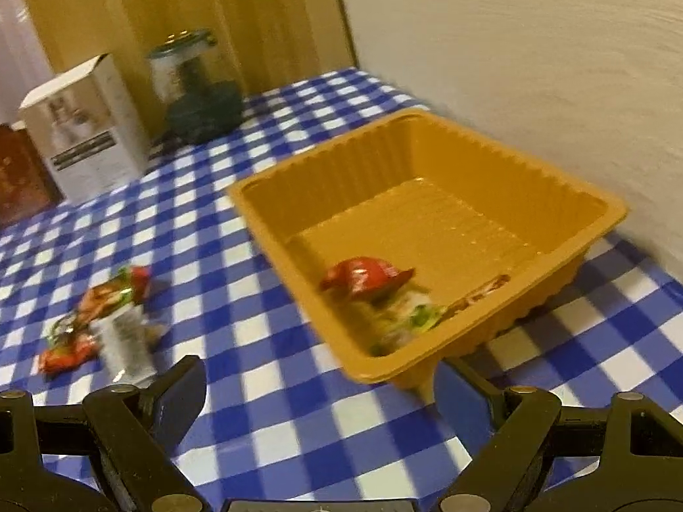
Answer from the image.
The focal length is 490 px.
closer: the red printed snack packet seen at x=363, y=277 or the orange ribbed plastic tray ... The red printed snack packet
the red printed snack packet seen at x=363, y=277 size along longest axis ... 52 millimeters
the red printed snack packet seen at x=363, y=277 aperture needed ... 32 millimeters
